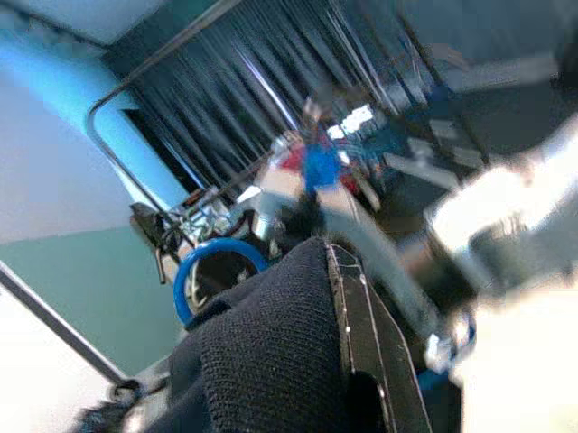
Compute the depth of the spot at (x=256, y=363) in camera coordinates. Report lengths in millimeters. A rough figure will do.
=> About 64 millimeters.
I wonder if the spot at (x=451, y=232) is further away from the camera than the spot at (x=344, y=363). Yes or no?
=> Yes.
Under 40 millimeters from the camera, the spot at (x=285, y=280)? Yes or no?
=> No.
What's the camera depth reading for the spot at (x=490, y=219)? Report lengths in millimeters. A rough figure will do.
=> The camera is 219 millimeters from the spot at (x=490, y=219).
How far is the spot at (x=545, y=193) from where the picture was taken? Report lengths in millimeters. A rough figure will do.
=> 212 millimeters.
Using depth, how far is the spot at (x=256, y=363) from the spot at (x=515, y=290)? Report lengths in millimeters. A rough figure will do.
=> Looks like 217 millimeters.
